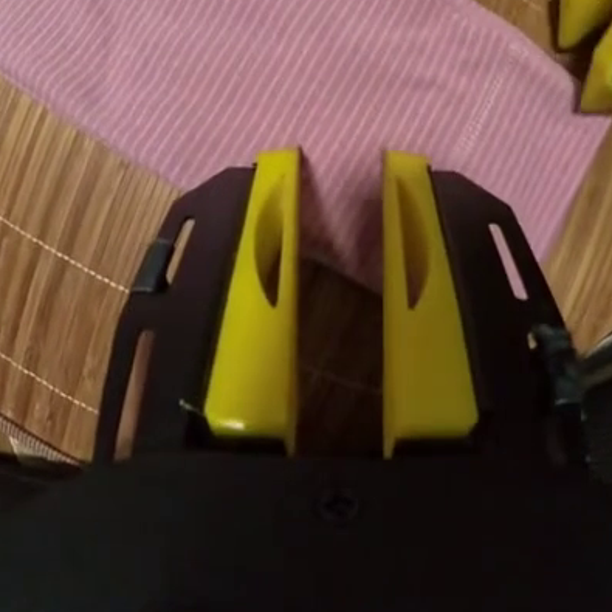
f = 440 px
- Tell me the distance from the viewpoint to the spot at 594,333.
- It's roughly 29.3 centimeters from the lens.
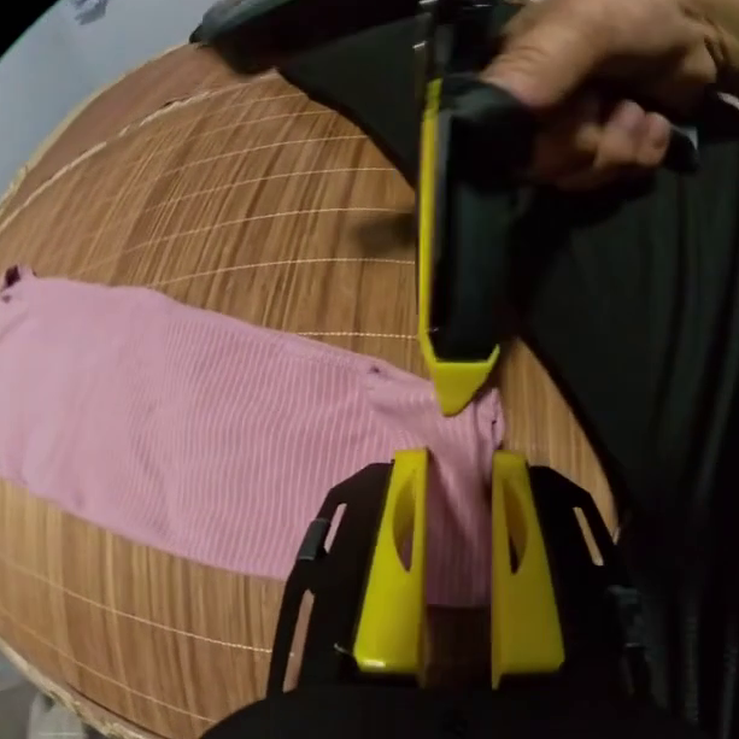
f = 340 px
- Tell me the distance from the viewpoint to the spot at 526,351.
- It's roughly 29.7 centimeters from the lens.
